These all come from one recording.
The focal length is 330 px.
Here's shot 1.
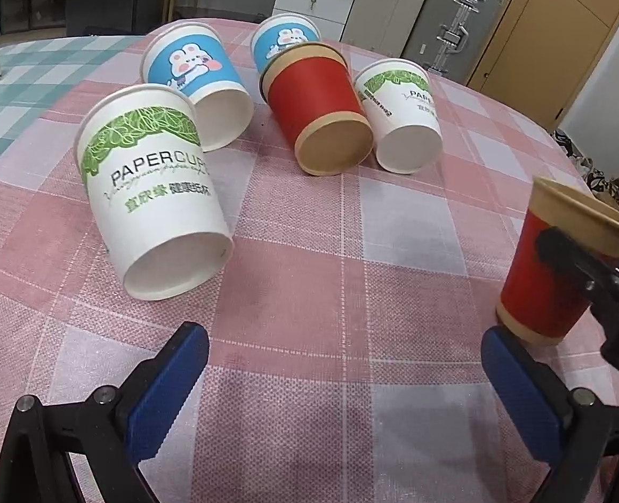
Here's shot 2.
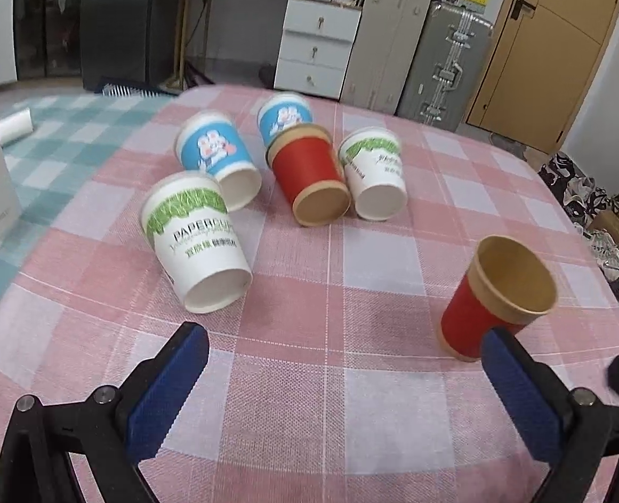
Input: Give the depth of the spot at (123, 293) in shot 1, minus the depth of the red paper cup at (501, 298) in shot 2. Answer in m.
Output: -0.030 metres
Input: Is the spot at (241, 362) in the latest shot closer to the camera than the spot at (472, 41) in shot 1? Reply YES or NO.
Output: YES
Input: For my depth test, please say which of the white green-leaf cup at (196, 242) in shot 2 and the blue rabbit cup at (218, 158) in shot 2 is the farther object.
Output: The blue rabbit cup
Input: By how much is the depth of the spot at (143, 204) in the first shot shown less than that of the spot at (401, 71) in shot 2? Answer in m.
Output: 1.289 metres
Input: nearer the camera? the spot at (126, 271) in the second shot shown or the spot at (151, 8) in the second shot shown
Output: The spot at (126, 271) in the second shot shown
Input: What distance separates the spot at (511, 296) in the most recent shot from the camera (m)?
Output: 0.224 metres
